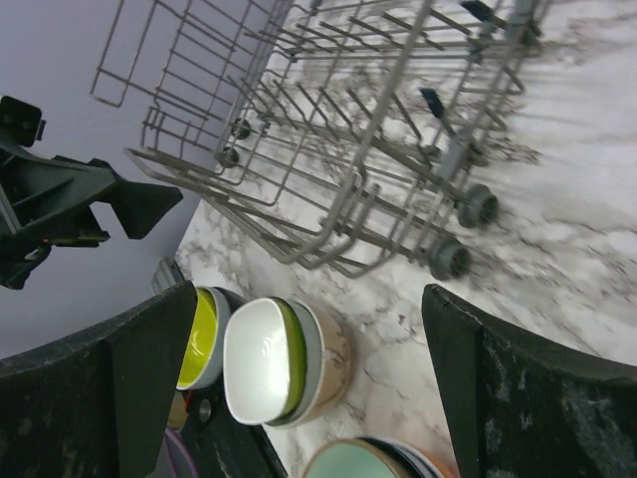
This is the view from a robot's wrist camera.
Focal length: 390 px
Question: Whether the dish rack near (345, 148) is to the gripper's right. True or false?
Answer: True.

Question: How far does the hand have to reach forward to get level with the dish rack? In centimeters, please. Leave out the unit.
Answer: 31.0

